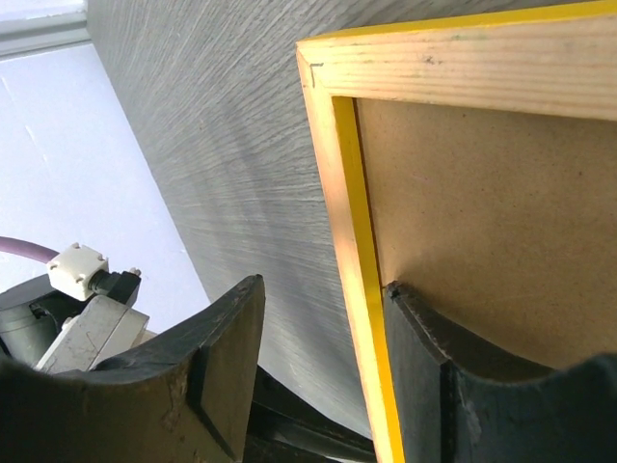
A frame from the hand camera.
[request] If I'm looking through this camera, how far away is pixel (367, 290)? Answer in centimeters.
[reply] 15.1 cm
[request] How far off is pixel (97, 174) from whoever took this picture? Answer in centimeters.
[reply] 56.8 cm
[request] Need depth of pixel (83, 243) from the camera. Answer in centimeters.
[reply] 56.4 cm
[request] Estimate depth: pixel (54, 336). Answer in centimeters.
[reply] 22.7 cm
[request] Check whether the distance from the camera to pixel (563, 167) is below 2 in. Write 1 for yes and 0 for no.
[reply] 0
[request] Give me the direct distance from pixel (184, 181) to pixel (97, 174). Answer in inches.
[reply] 9.6 in
